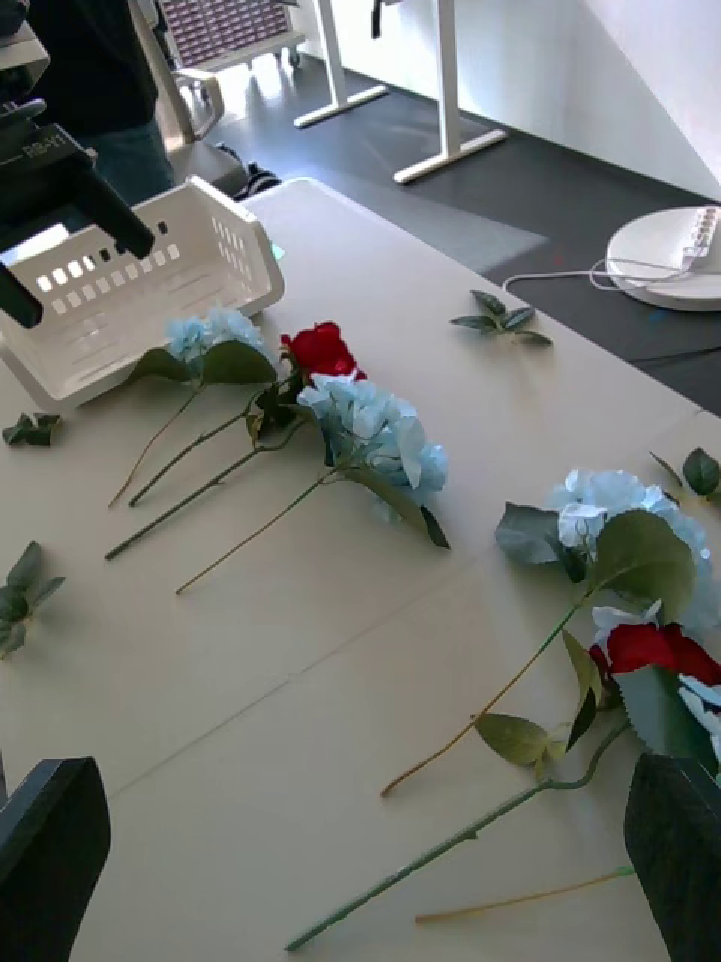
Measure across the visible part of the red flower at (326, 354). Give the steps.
Real span ≈ 6.1 cm
Endpoints: (300, 369), (346, 344)
Apparent span = sqrt((346 - 300)^2 + (369 - 344)^2) = 52 px
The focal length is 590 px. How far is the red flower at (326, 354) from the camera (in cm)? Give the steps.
Depth = focal length * real span / apparent span = 590 * 6.1 / 52 = 69.2 cm
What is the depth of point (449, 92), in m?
2.50
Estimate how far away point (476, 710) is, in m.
0.45
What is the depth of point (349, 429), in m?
0.56
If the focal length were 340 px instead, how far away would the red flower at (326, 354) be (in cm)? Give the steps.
Depth = focal length * real span / apparent span = 340 * 6.1 / 52 = 39.9 cm
